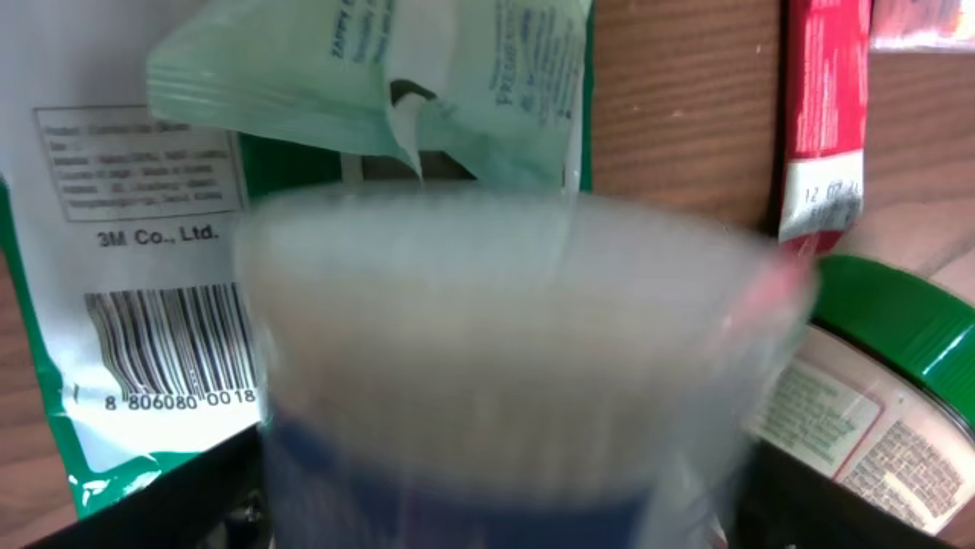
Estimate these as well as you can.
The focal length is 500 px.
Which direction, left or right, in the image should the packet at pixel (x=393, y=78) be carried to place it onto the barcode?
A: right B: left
B: left

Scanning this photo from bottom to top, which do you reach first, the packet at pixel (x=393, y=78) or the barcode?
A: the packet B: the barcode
B: the barcode

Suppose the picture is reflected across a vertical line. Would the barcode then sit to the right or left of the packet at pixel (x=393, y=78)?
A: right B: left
A: right

